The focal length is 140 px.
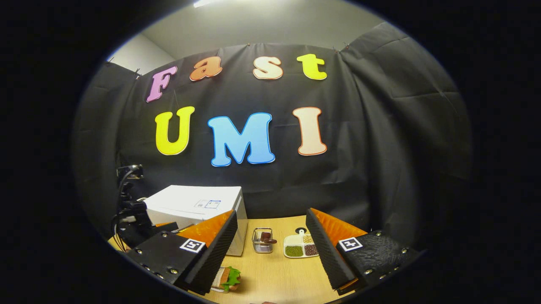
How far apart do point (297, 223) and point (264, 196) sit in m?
0.254

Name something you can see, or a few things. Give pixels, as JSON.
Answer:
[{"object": "small tray", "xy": [217, 289]}]

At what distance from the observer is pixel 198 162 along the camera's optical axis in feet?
2.271

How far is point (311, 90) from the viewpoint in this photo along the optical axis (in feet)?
2.399

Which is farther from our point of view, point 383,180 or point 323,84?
point 323,84

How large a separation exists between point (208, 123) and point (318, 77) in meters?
0.777

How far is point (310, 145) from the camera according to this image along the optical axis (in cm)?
73.8

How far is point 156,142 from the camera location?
0.624 m

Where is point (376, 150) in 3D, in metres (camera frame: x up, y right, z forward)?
(0.029, 0.577, 0.578)

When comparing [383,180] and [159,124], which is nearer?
[383,180]

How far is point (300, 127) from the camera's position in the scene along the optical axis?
73.7 cm

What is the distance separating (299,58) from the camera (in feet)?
2.317

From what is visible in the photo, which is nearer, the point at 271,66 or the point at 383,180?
the point at 383,180

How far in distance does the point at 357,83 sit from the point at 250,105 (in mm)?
726

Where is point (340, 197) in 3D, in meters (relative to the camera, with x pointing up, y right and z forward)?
(-0.308, 0.438, 0.731)

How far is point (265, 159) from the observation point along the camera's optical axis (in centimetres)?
73.7

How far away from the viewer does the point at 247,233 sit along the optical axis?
0.555 metres

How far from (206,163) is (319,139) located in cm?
65.8
